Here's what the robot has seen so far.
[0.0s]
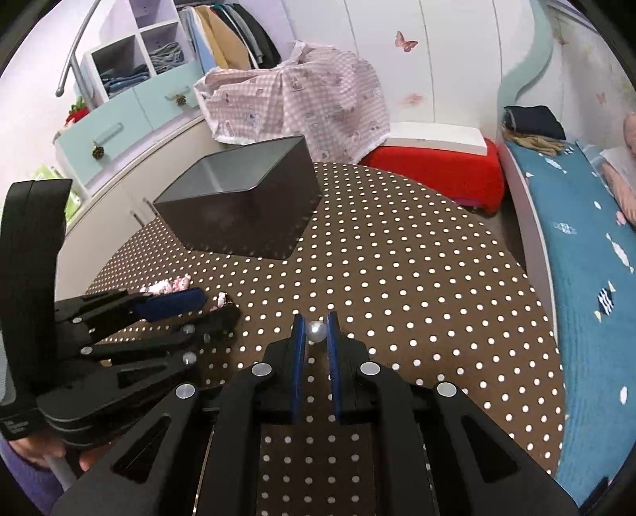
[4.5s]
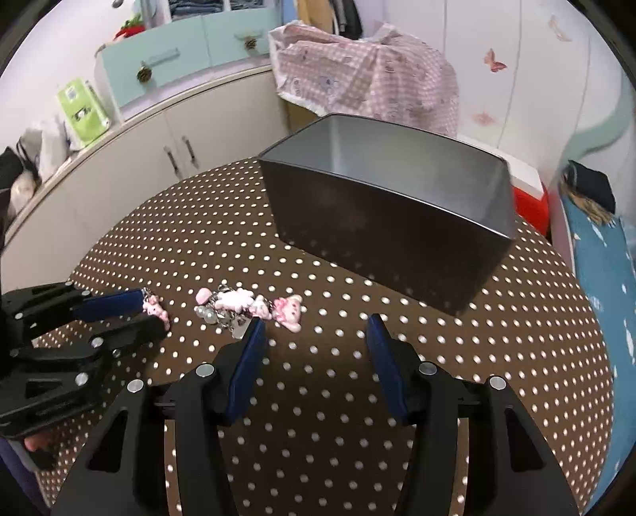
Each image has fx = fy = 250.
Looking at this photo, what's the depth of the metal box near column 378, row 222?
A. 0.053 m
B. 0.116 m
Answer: B
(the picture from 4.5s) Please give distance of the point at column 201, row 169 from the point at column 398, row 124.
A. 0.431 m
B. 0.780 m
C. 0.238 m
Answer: B
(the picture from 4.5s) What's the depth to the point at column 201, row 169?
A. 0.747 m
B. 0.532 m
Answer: A
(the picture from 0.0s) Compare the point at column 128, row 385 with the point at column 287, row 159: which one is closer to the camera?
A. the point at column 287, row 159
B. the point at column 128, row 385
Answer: B
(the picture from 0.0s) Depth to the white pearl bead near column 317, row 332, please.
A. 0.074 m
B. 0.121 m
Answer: B
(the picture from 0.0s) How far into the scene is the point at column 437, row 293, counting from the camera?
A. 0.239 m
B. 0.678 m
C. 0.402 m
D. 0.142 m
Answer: D
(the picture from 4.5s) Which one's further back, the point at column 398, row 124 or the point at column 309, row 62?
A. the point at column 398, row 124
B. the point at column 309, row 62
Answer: B
